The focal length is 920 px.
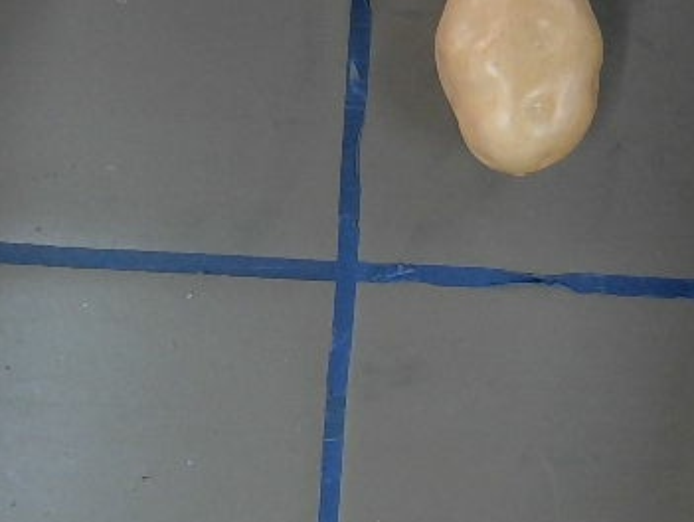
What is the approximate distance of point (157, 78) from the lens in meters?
0.42

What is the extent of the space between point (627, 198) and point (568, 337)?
0.07m

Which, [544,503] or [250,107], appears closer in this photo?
[250,107]

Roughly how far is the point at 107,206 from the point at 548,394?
0.23m

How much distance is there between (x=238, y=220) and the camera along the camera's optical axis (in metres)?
0.43

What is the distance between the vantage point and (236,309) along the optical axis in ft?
1.44

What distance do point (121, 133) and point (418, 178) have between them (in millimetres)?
139

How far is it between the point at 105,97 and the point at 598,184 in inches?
9.16

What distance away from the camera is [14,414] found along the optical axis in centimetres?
44.0

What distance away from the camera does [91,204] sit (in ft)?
1.41

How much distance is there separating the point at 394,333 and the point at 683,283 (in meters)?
0.14

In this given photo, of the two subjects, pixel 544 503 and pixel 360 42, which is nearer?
pixel 360 42

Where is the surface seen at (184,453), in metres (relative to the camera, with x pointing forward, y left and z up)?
(0.448, 0.080, -0.095)

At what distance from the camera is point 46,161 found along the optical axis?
424mm

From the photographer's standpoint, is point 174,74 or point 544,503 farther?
point 544,503

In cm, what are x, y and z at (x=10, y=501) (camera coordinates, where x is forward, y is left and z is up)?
(44.6, 16.8, -12.0)

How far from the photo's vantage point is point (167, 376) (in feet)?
1.45

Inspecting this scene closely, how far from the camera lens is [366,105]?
43.0 cm

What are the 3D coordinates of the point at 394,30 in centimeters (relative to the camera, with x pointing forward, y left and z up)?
(42.6, -2.1, 10.4)

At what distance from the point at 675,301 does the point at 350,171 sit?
0.17m

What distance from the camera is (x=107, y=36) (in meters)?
0.42
